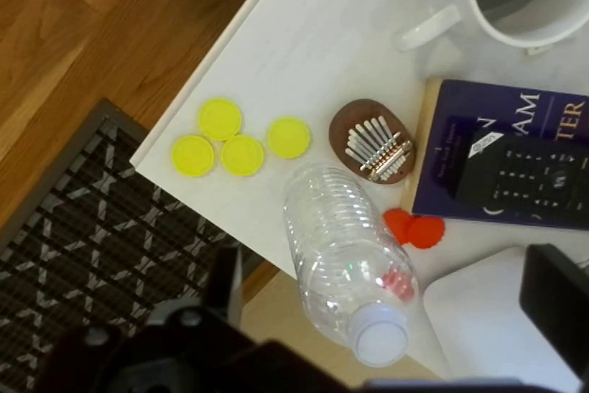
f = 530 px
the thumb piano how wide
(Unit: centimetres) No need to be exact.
5
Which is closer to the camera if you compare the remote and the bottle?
bottle
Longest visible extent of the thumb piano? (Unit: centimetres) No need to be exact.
7
